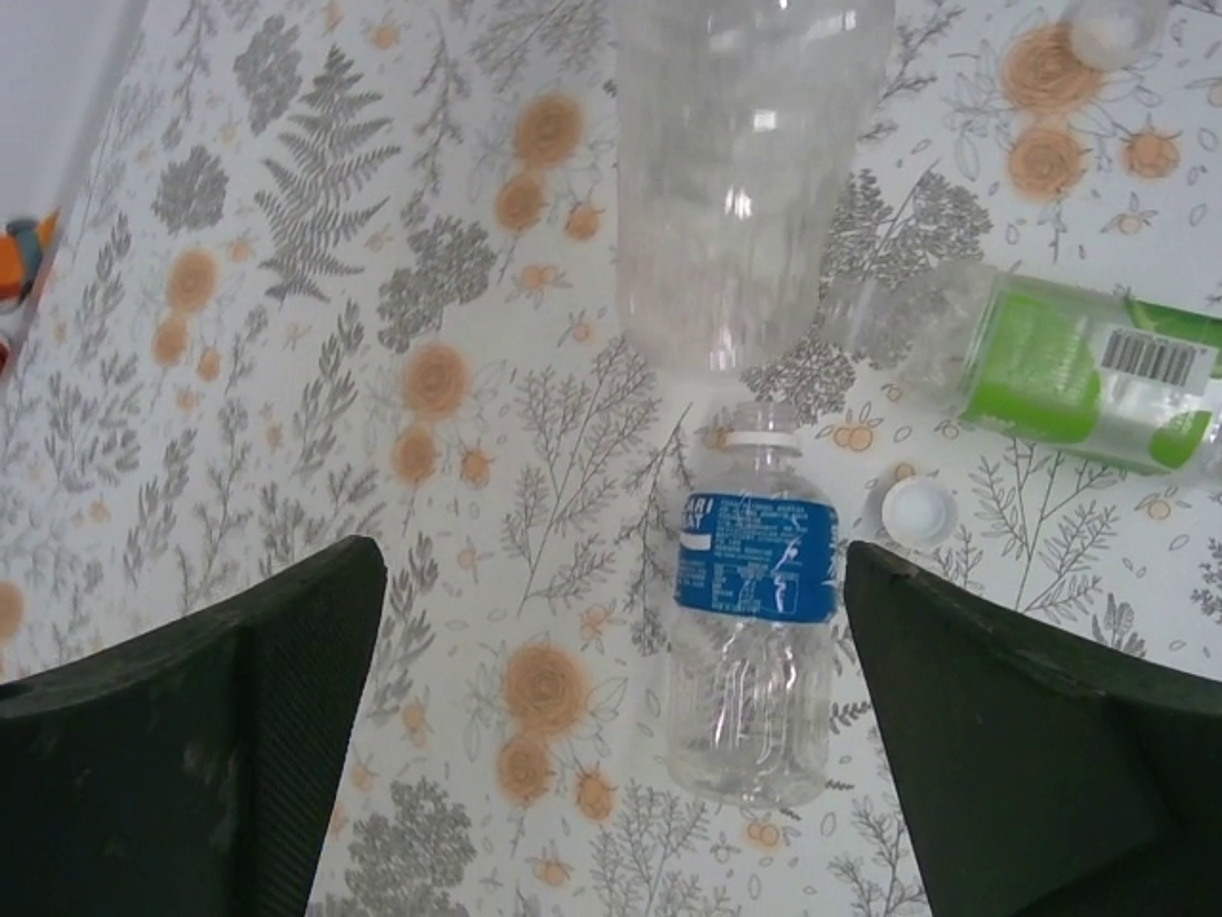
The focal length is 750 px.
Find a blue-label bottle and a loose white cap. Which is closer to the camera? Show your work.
Blue-label bottle: at (755, 612), depth ≈ 28.8 cm
Loose white cap: at (917, 509), depth ≈ 31.9 cm
Comparison: 28.8 < 31.9
Closer: blue-label bottle
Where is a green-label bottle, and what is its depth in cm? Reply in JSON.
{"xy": [1089, 373], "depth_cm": 25.8}
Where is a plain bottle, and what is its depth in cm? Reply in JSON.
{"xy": [745, 172], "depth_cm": 36.2}
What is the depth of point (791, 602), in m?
0.285
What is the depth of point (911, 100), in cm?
34.0
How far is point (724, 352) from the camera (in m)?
0.359
